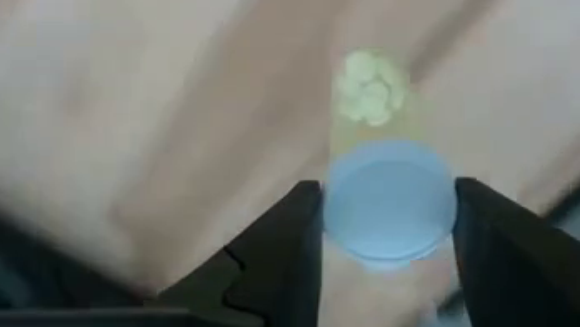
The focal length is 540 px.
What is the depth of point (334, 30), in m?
0.295
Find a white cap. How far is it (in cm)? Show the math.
Position in the image: (390, 187)
Edges: (390, 140), (390, 267)
Apparent size = 267 - 140 = 127 px
True size ≈ 2.5 cm
Depth = focal length × true size / apparent size = 540 × 2.5 / 127 = 10.6 cm
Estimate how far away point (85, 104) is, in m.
0.300
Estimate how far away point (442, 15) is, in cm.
29.7
